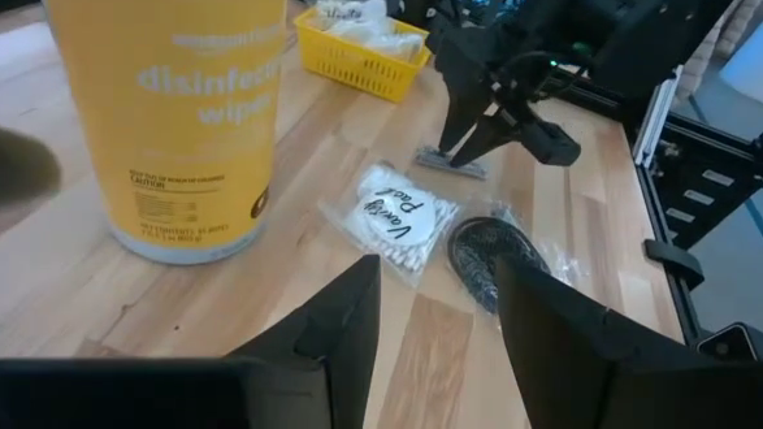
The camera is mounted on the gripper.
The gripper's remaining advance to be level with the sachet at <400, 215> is 21.5 cm.
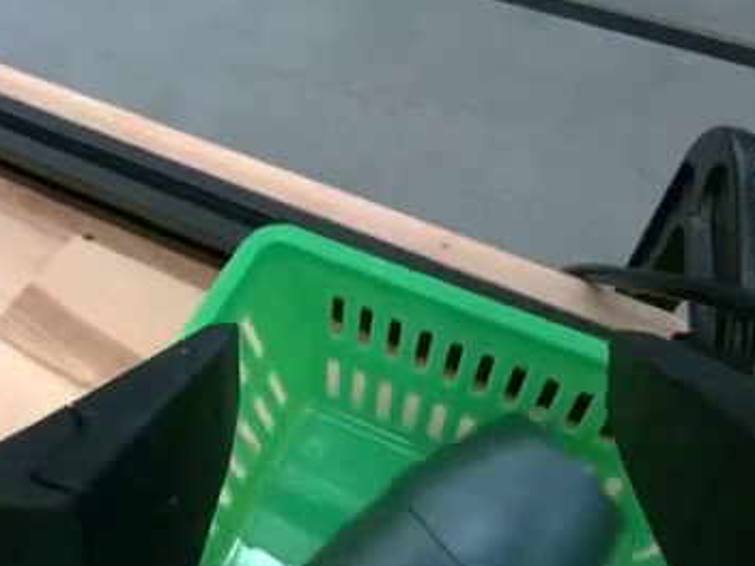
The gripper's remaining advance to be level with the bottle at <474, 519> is 0.6 cm.
